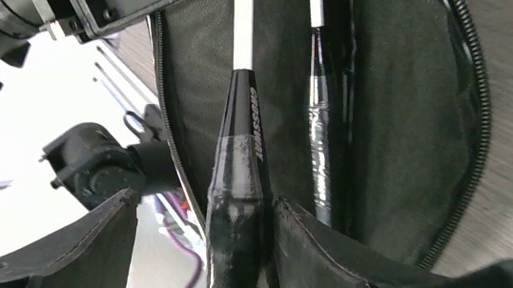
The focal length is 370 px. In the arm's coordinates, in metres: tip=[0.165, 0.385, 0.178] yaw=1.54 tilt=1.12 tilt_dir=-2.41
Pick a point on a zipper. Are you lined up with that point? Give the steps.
Zipper: at (155, 18)
Spot straight below the gripper: (406, 163)
Offset right in the picture ≈ -0.083 m
Offset up in the picture ≈ 0.085 m
Picture right, in the arm's axes = (cos(yaw), sin(yaw)) = (cos(1.54), sin(1.54)) = (0.031, 1.000)
Picture up, in the arm's axes = (-sin(yaw), cos(yaw)) = (-1.000, 0.031)
Move = offset right × picture right + offset up × picture up = -0.083 × (0.031, 1.000) + 0.085 × (-1.000, 0.031) = (-0.088, -0.080) m
New position = tip + move = (0.165, 0.385) + (-0.088, -0.080) = (0.077, 0.305) m
Length of the move = √((-0.088)² + (-0.080)²) = 0.119 m
Lined up (within 0.02 m)? 0.119 ≥ 0.02, so no
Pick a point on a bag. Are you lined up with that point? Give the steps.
Bag: at (438, 102)
Spot straight below the gripper: (406, 163)
Offset right in the picture ≈ 0.033 m
Offset up in the picture ≈ 0.040 m
Picture right, in the arm's axes = (cos(yaw), sin(yaw)) = (cos(1.54), sin(1.54)) = (0.031, 1.000)
Picture up, in the arm's axes = (-sin(yaw), cos(yaw)) = (-1.000, 0.031)
Move = offset right × picture right + offset up × picture up = 0.033 × (0.031, 1.000) + 0.040 × (-1.000, 0.031) = (-0.039, 0.034) m
New position = tip + move = (0.165, 0.385) + (-0.039, 0.034) = (0.126, 0.419) m
Length of the move = √((-0.039)² + 0.034²) = 0.052 m
Lined up (within 0.02 m)? 0.052 ≥ 0.02, so no
